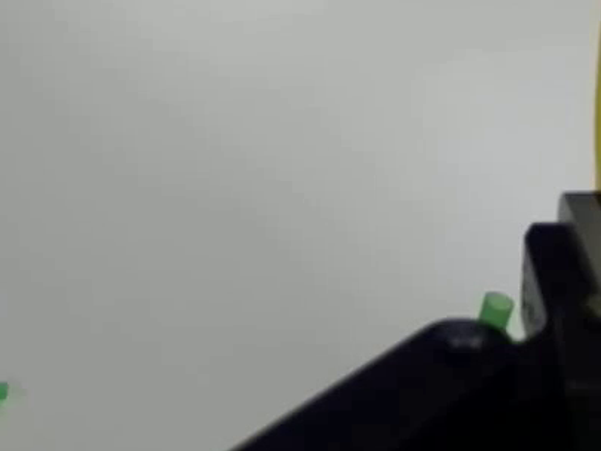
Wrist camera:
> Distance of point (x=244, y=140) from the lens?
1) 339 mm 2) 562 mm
2
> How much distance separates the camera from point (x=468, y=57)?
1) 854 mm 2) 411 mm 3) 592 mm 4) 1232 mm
3
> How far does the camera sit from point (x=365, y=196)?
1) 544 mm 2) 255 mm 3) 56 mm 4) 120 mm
1
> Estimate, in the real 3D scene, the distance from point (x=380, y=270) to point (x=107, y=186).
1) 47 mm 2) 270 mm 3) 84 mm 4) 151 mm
4
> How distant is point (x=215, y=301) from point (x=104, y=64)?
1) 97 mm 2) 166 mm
2
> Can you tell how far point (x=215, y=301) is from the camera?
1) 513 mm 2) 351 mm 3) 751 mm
1
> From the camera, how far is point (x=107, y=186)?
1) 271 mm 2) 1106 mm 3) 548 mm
3
